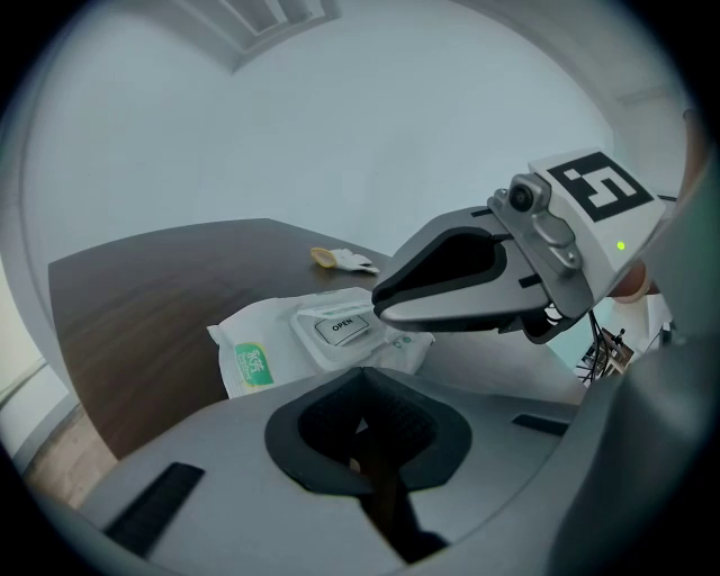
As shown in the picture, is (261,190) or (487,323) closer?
(487,323)

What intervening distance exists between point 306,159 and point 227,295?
0.785 metres

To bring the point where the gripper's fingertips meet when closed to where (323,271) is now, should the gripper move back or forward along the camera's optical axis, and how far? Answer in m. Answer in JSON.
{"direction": "forward", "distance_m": 0.242}

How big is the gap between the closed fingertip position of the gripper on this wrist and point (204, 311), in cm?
18.9

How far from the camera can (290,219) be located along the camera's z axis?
0.780 m

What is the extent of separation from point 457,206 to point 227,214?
4.036 feet

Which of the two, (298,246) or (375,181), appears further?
(375,181)

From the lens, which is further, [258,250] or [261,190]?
[261,190]

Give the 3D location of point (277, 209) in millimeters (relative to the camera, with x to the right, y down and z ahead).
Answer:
(-430, -394, 769)

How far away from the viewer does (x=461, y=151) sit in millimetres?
586

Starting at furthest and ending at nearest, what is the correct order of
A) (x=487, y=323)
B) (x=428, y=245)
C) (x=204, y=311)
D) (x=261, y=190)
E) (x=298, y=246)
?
(x=261, y=190), (x=298, y=246), (x=204, y=311), (x=428, y=245), (x=487, y=323)

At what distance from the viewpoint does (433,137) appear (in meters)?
0.579

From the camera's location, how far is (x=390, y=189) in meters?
0.690

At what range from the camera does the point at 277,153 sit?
66.1 centimetres

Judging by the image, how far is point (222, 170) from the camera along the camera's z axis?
0.698m

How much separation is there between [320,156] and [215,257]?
0.684 m

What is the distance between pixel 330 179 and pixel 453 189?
22.40 inches

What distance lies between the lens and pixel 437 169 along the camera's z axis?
634 millimetres

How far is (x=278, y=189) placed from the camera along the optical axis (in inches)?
28.73

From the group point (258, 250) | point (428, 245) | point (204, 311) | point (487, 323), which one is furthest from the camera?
point (258, 250)

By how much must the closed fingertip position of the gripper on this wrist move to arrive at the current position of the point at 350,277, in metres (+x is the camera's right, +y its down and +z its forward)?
(-0.033, -0.075, 0.261)

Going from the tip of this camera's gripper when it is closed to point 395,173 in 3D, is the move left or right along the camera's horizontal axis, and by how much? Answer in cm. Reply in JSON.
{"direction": "right", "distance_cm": 14.0}

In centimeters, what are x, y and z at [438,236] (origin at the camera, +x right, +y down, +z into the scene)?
(5.6, -3.7, 11.5)

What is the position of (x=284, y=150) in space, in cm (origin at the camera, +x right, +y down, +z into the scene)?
(-38.0, -67.1, 65.4)

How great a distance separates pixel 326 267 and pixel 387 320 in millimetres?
294

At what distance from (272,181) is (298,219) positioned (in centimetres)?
24.8

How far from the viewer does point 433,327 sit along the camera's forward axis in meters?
0.091
